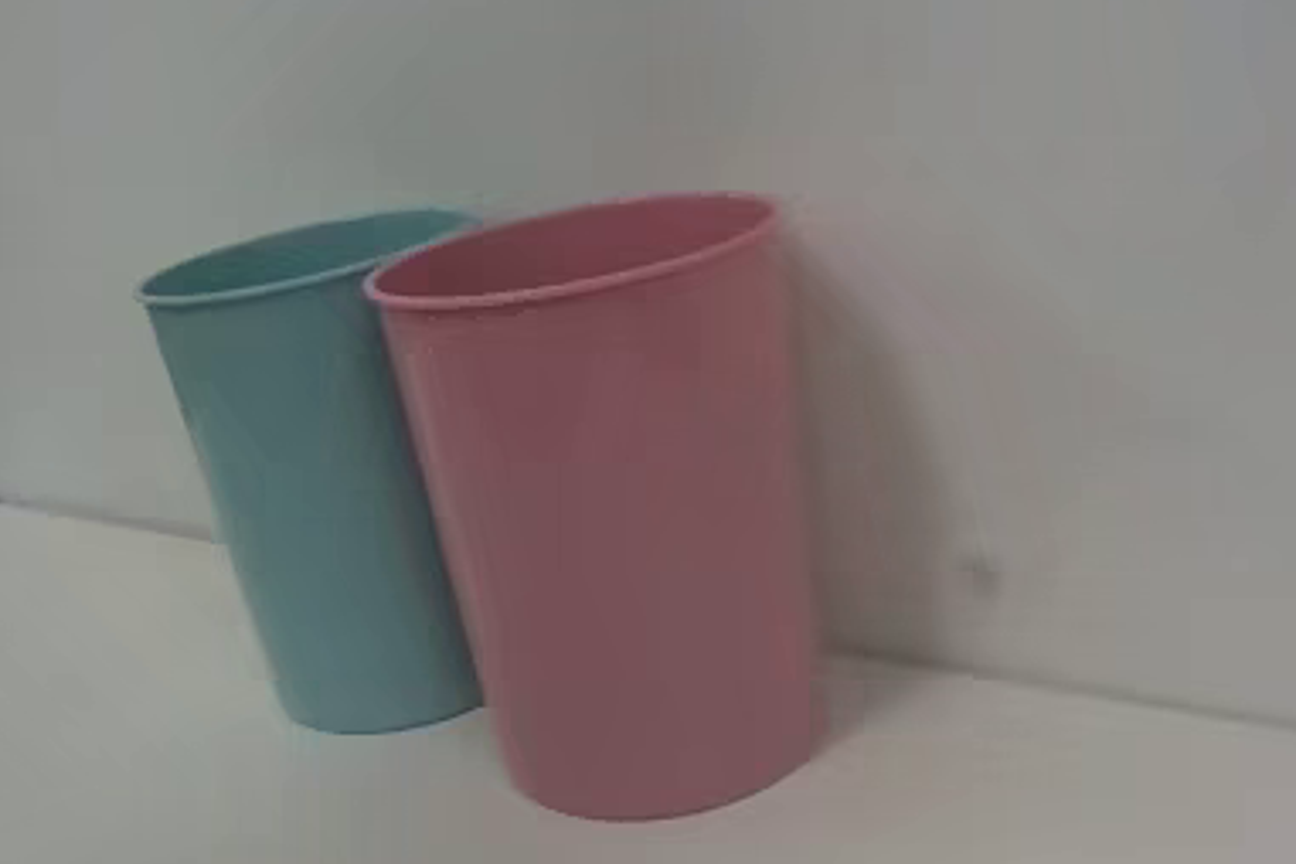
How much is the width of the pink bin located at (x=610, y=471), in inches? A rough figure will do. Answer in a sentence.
The estimated width of the pink bin located at (x=610, y=471) is 6 in.
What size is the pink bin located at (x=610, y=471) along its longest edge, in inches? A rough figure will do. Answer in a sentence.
In the real world, the longest dimension of the pink bin located at (x=610, y=471) is about 11 in.
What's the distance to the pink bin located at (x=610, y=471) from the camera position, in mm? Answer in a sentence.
The camera sees the pink bin located at (x=610, y=471) at a depth of 479 mm.
